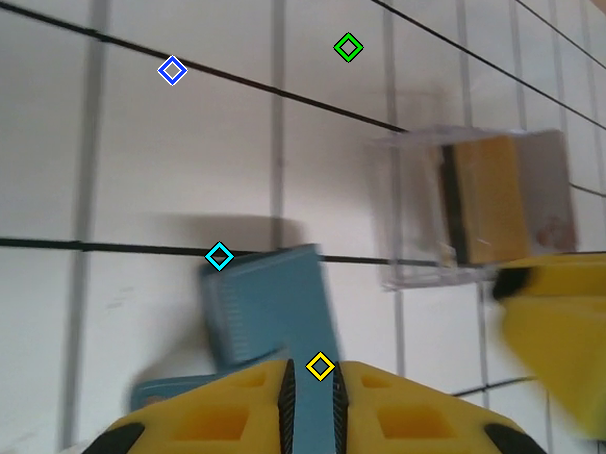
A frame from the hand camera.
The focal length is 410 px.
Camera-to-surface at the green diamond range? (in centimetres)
29.1

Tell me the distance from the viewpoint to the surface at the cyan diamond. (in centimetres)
21.6

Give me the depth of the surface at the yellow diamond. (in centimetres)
20.7

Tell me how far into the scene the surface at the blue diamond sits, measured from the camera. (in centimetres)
21.4

